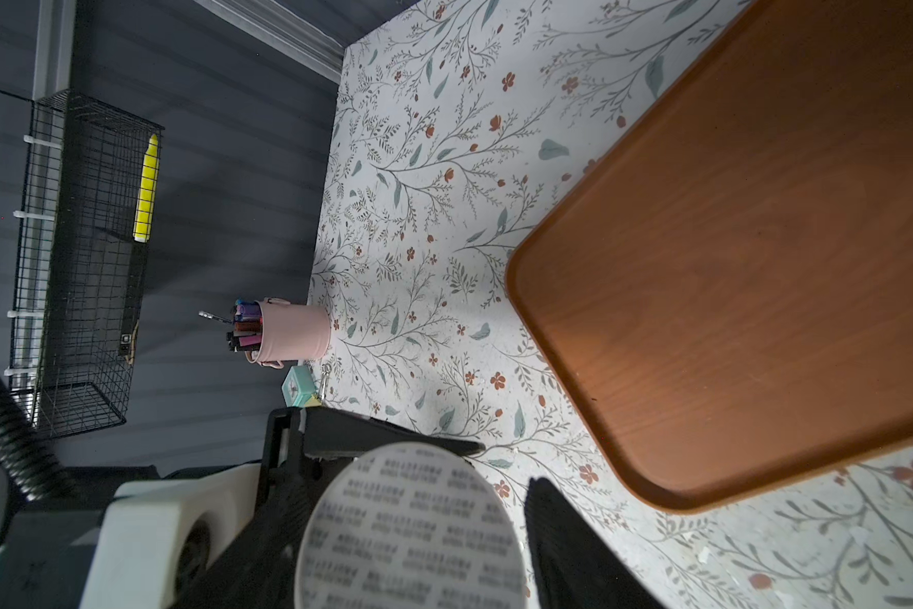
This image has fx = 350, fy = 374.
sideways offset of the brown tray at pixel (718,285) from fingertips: 8in right
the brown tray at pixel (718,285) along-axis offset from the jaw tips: 6in
